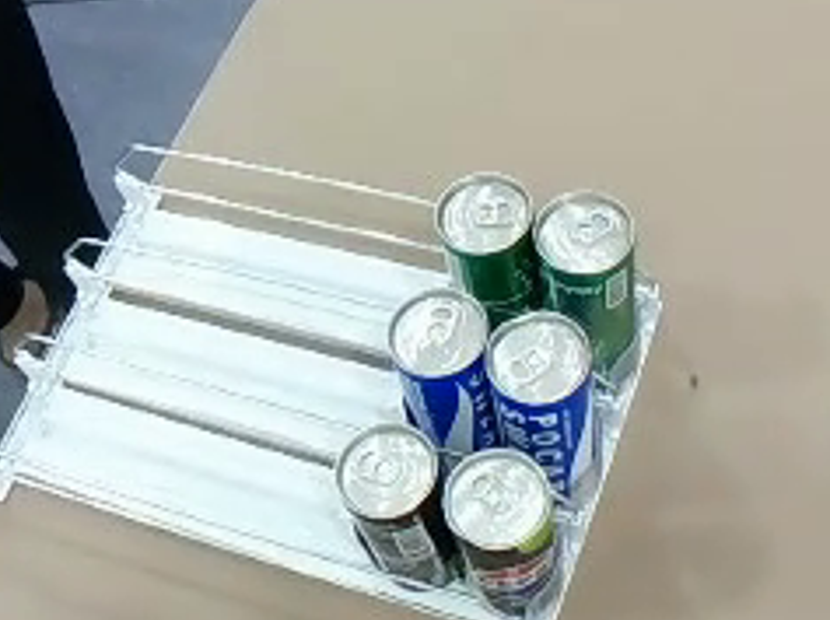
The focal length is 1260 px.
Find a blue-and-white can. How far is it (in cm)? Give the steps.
Pixel: (537, 362)
Edge pixels: (498, 410), (593, 403)
Apparent size = √((593 - 498)² + (410 - 403)²) = 95 px
Physical size ≈ 4.7 cm
Depth = focal length × physical size / apparent size = 1260 × 4.7 / 95 = 62.3 cm
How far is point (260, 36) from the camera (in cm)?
92.8
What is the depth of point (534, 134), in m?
0.83
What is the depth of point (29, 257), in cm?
158.1
